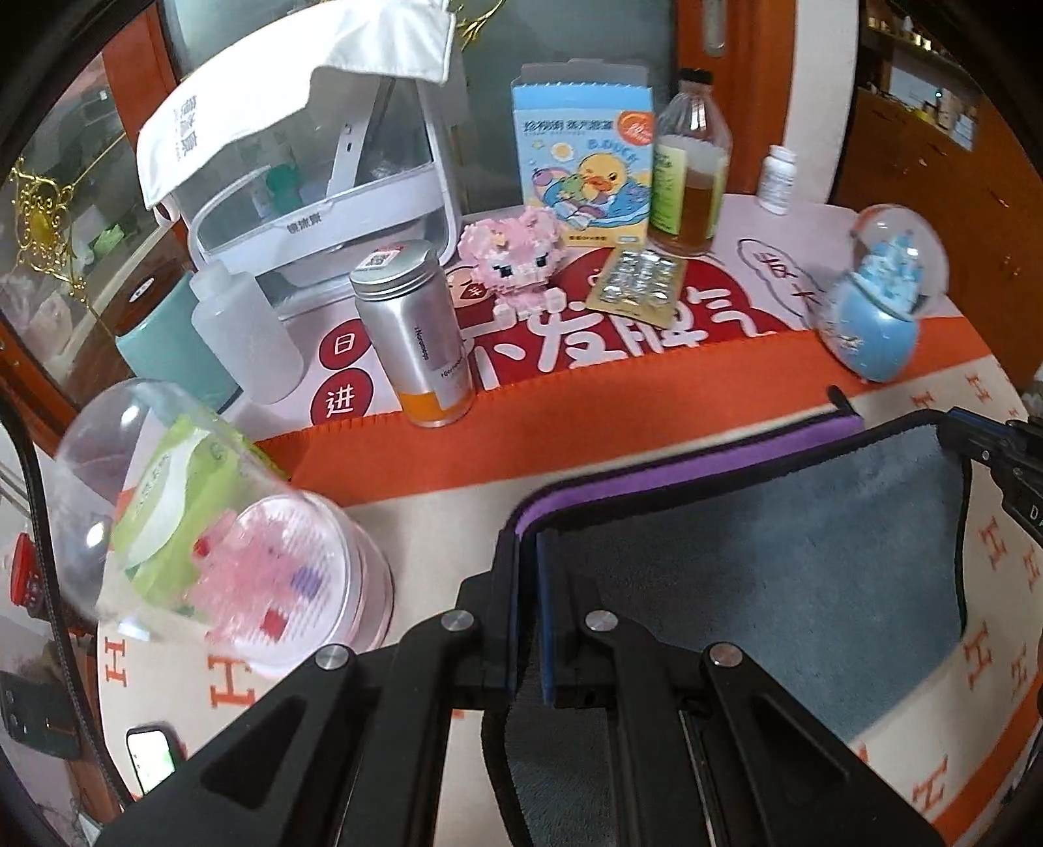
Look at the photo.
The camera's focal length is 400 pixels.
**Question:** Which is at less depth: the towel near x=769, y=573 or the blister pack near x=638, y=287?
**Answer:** That's the towel.

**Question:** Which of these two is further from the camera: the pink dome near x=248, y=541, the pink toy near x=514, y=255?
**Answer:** The pink toy, it's more distant.

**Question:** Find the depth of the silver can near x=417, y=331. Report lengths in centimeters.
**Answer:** Maybe 20.3 centimeters.

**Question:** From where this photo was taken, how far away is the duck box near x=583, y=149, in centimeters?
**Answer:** It's roughly 27.9 centimeters from the lens.

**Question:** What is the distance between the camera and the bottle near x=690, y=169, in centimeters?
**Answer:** The depth is 27.2 centimeters.

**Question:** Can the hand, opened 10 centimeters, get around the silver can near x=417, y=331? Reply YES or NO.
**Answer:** YES

